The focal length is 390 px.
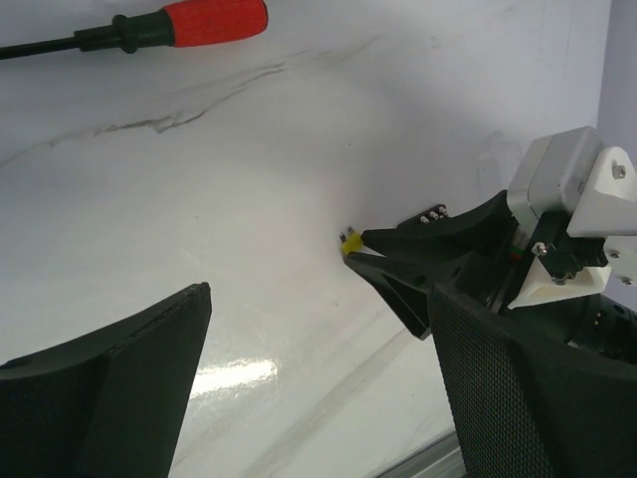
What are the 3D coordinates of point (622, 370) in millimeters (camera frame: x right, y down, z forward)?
(52, 22, 66)

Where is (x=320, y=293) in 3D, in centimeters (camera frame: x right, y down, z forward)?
(0.2, 3.9, 28.7)

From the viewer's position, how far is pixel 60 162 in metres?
0.18

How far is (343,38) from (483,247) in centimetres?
17.7

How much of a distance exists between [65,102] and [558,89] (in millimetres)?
595

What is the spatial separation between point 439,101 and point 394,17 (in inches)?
3.38

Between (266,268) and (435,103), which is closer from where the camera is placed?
(266,268)

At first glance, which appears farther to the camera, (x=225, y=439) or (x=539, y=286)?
(x=225, y=439)

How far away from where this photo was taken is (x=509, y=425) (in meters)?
0.08

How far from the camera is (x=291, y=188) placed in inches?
10.30

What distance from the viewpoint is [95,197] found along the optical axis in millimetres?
188

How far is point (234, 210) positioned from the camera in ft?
0.78

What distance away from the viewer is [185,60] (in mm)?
209

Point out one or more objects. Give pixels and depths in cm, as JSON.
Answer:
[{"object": "red-handled screwdriver", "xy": [214, 20], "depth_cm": 19.7}]

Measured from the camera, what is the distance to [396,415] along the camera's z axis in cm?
36.2

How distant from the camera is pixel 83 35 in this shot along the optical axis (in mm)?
171

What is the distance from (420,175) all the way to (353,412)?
0.700ft

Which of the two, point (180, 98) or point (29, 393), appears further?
point (180, 98)
